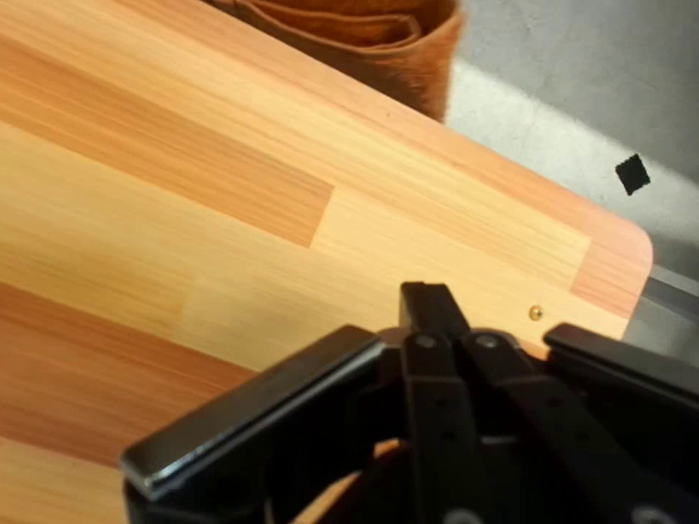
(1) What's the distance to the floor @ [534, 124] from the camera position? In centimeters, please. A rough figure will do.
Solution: 95cm
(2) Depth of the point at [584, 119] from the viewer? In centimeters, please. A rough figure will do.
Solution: 97cm
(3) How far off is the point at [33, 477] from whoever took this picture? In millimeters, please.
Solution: 224mm
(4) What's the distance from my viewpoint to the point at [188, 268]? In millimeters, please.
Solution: 231mm
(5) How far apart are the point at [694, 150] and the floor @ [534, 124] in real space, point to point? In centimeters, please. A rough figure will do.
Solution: 34cm
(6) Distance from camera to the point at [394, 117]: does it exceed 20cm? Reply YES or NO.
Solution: YES
